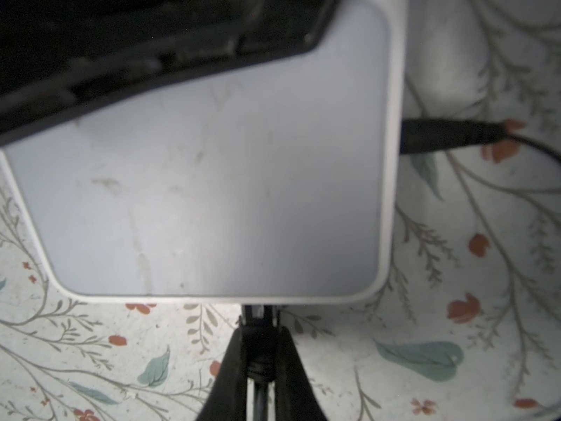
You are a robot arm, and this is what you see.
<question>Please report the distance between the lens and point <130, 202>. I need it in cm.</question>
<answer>About 6.4 centimetres.</answer>
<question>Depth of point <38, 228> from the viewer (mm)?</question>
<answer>Maybe 69 millimetres.</answer>
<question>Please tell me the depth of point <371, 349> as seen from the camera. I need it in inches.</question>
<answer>Somewhere near 4.0 inches.</answer>
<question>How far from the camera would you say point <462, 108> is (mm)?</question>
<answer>It's roughly 71 millimetres from the lens.</answer>
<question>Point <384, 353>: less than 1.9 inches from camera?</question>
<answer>no</answer>
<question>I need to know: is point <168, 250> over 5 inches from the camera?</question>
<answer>no</answer>
